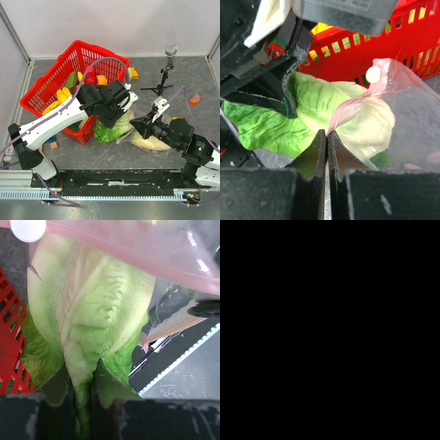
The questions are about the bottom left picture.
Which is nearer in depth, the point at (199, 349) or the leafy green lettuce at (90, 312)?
the leafy green lettuce at (90, 312)
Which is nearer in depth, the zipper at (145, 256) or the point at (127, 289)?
the zipper at (145, 256)
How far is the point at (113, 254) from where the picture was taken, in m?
0.086 metres
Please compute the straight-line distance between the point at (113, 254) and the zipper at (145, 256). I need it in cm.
1.5 centimetres
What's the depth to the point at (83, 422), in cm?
8.2 centimetres
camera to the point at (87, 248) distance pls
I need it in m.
0.095 metres
